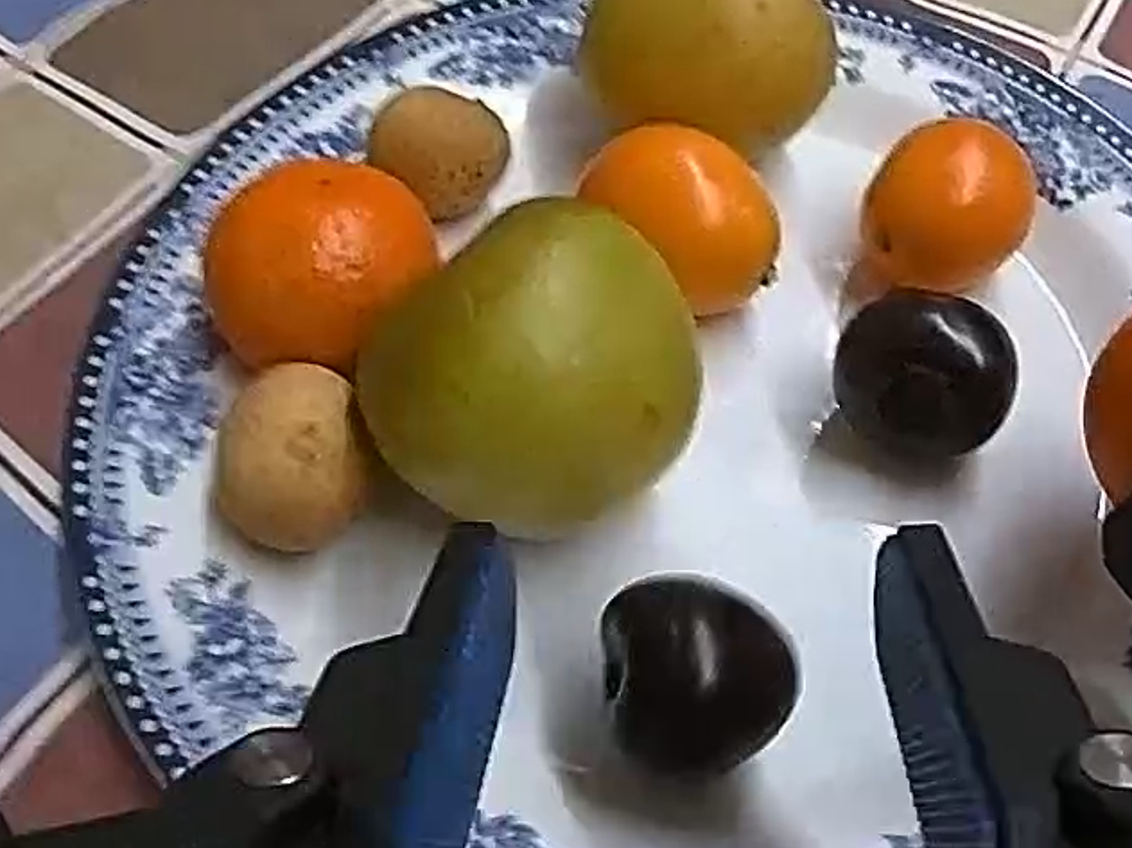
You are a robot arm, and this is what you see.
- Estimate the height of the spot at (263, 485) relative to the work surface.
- roughly 0.9 inches
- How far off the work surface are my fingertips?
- roughly 1.4 inches
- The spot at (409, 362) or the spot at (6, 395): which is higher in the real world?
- the spot at (409, 362)
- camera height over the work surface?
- roughly 6.1 inches
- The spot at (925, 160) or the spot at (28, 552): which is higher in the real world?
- the spot at (925, 160)
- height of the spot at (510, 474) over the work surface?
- roughly 1.3 inches
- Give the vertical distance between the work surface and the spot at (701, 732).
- roughly 0.8 inches
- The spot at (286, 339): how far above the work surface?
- roughly 1.0 inches
